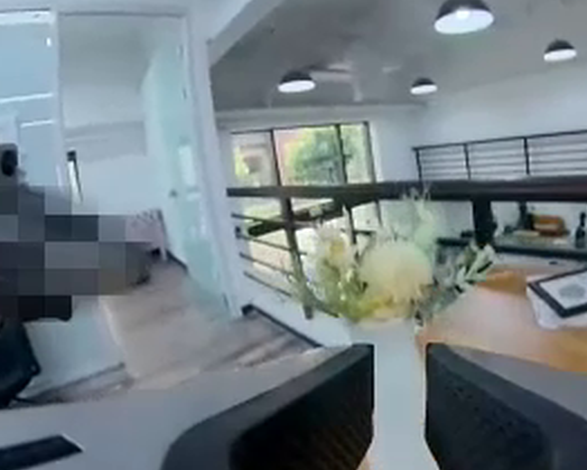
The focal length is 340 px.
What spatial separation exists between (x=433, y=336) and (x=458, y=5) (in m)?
2.746

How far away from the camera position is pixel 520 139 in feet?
18.462

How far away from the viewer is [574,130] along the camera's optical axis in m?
4.670

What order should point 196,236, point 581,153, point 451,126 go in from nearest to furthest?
point 196,236 → point 581,153 → point 451,126

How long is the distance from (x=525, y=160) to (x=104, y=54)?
7.018m

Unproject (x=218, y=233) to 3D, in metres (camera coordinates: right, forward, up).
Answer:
(-0.576, 2.738, 0.004)

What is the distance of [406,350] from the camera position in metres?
0.319

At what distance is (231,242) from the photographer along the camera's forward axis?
2792mm

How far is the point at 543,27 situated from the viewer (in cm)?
428.0

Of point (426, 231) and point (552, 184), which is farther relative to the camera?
point (552, 184)

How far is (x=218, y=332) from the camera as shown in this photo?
8.986 feet

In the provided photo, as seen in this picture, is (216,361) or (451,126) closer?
(216,361)

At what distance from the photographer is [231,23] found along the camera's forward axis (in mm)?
2187

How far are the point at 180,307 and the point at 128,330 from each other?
0.506 metres

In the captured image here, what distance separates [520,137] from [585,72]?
6.117 ft

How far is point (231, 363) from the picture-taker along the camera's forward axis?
2.282m

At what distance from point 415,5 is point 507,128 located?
3.322 meters

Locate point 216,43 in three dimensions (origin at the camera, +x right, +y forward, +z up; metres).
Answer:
(-0.693, 2.548, 1.482)

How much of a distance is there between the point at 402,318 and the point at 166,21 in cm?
286.3

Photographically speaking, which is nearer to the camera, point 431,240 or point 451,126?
point 431,240

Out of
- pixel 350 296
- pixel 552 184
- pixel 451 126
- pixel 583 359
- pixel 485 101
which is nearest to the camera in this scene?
pixel 350 296

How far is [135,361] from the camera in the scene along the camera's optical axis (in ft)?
8.275

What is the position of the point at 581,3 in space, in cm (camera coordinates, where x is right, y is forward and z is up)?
(473.0, 354.3, 401.8)
